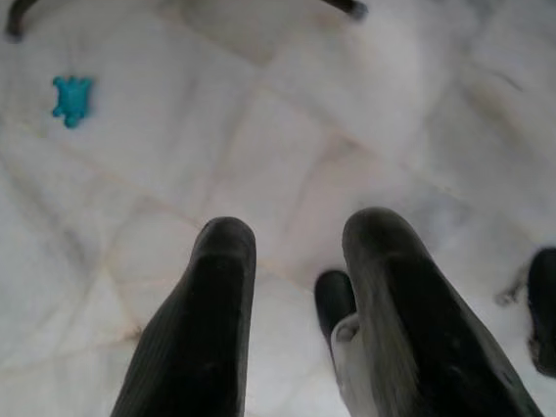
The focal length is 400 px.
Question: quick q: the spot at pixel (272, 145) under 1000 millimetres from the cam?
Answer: yes

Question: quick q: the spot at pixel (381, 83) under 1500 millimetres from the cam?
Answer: yes

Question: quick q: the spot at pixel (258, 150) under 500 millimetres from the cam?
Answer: no

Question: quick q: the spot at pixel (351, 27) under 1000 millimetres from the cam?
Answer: yes

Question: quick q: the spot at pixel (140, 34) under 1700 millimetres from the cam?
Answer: yes

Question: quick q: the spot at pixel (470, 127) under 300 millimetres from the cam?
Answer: no

